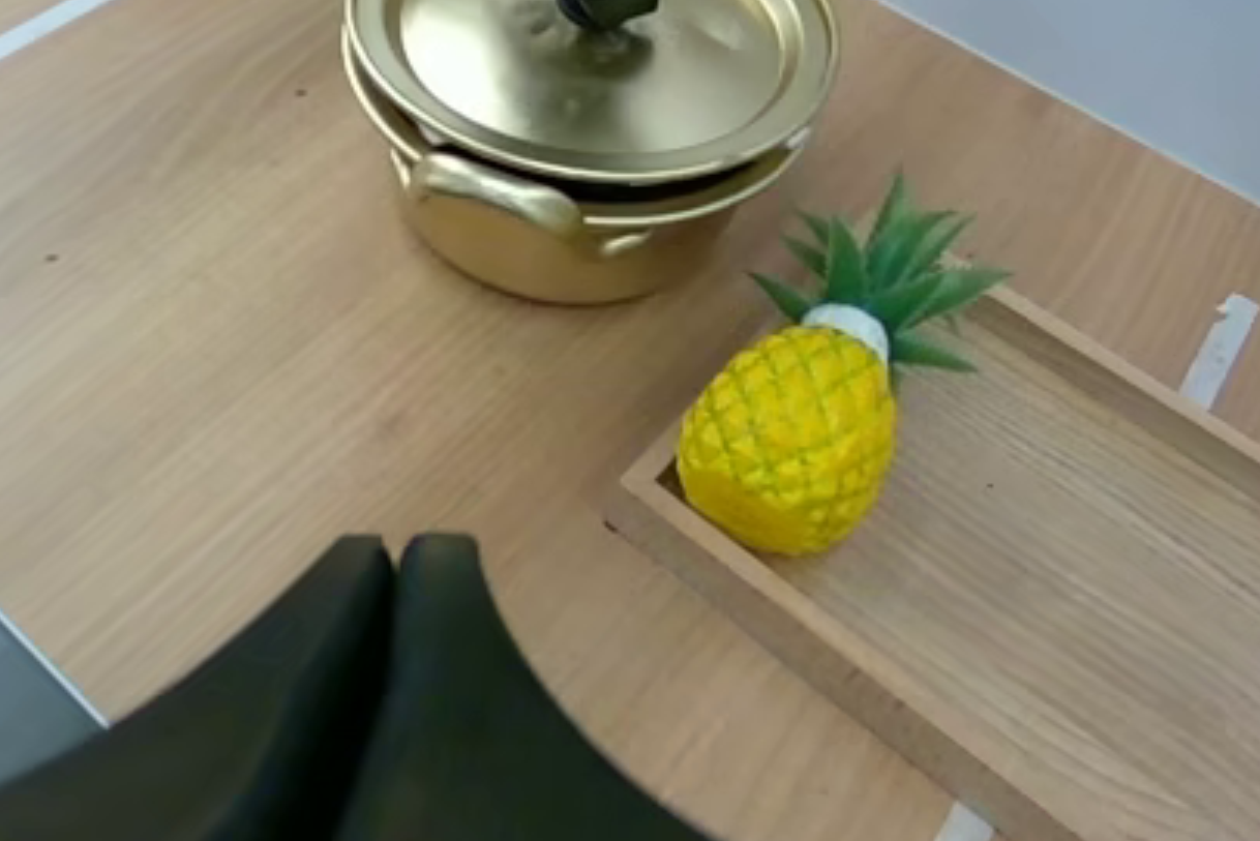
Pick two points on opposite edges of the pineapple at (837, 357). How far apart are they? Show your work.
Physical size ≈ 12.1 cm
Opposite edges: (718, 526), (941, 212)
Size in pixels = √((941 - 718)² + (526 - 212)²) = 385 px
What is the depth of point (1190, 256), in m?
0.484
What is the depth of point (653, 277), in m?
0.422
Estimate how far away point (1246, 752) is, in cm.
34.2
